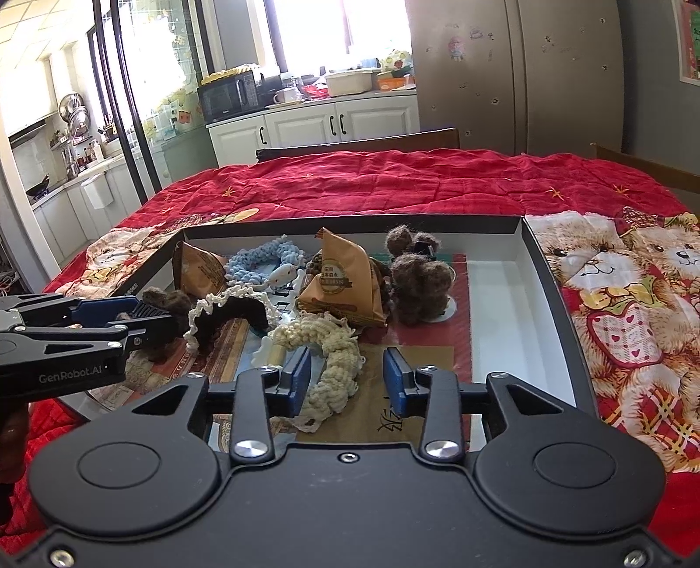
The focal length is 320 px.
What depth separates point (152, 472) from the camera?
0.042 metres

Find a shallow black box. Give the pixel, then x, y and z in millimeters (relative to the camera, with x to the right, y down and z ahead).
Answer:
[350, 220], at (2, -44, 262)

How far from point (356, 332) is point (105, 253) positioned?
445mm

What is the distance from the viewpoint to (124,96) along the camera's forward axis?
1298mm

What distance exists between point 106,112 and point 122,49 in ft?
6.747

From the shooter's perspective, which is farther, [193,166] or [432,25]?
[193,166]

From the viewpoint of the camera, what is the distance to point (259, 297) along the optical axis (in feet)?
0.638

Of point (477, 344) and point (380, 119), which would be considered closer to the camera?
point (477, 344)

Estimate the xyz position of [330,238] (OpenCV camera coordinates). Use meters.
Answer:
(-0.009, -0.020, 0.178)

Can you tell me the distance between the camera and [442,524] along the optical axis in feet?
0.124

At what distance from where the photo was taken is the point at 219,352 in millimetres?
203

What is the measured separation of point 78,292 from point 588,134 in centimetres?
159.0

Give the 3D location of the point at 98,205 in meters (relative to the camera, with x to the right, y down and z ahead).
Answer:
(-2.212, -0.618, 2.230)

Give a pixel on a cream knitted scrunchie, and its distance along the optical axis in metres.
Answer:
(328,349), 0.168 metres

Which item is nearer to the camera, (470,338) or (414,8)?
(470,338)

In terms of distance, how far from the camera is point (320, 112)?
5.349 feet

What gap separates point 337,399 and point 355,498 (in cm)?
10.6

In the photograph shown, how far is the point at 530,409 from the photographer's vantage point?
2.74 inches

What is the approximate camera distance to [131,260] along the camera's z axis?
36.7 centimetres
